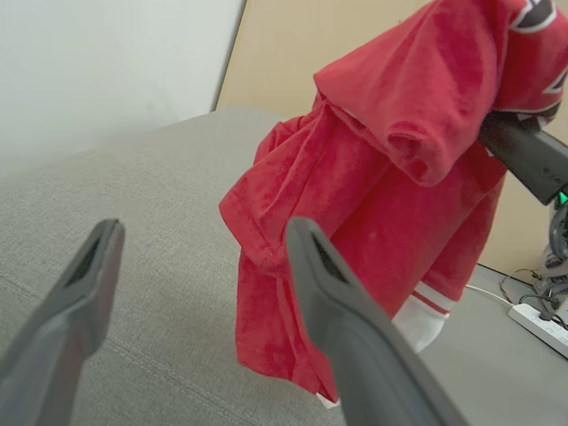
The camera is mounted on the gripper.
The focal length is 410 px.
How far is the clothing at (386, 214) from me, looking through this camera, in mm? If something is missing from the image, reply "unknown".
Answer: 219 mm
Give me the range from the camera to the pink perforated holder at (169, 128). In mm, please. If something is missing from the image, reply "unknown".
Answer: unknown
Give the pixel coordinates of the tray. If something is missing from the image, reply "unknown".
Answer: unknown
